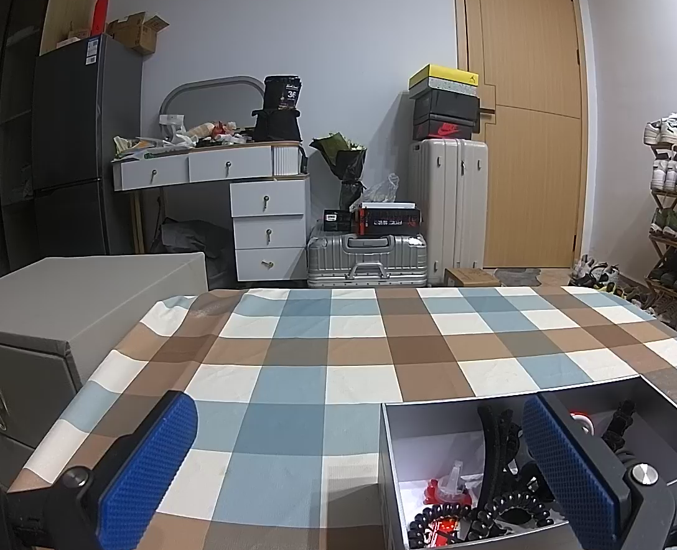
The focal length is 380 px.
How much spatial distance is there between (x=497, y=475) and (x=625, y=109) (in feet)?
7.98

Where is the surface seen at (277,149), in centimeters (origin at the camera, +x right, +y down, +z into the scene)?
(-27.0, -55.5, 161.5)

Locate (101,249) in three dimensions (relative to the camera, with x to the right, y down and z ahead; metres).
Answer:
(-1.203, -0.138, 1.671)

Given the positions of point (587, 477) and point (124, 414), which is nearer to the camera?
point (587, 477)

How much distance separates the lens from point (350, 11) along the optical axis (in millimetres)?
1811

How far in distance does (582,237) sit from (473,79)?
132.8 cm

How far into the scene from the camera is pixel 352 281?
4.931 feet

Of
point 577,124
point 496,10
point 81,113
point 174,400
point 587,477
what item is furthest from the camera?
point 577,124

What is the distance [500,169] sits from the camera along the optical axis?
6.851 feet

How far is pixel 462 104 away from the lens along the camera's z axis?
161.5 cm

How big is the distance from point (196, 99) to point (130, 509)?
2.22m

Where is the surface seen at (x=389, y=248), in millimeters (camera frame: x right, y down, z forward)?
(196, -103, 1477)

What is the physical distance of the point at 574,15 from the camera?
1754mm

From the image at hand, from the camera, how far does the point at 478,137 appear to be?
80.15 inches

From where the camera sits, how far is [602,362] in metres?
0.33

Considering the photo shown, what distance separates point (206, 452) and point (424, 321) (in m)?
0.30

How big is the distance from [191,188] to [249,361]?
191.6 cm

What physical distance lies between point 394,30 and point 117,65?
5.040 ft

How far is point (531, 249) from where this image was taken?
7.295 feet

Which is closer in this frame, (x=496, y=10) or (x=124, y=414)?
(x=124, y=414)

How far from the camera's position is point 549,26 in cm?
179.8

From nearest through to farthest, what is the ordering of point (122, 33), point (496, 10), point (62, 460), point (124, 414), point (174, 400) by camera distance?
point (174, 400)
point (62, 460)
point (124, 414)
point (122, 33)
point (496, 10)

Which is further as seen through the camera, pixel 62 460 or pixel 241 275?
pixel 241 275
